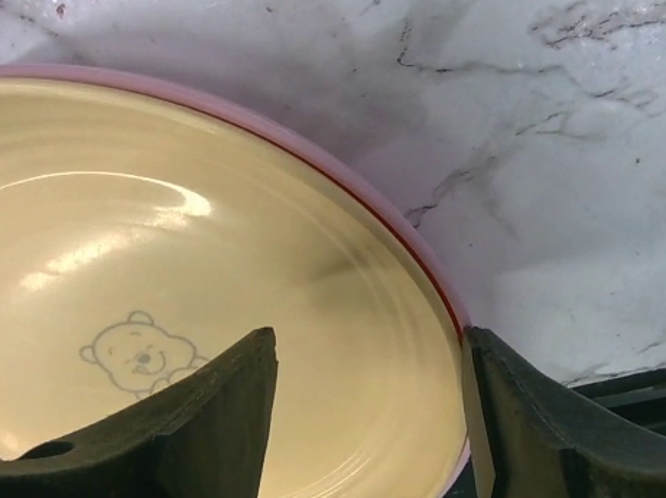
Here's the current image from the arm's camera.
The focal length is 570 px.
- The yellow plate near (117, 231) — how far ahead of the fingertips along the approach axis, in cm?
= 3.5
- What's the sideways correction so the jaws line up with the yellow plate, in cm? Count right as positive.
= -7.5
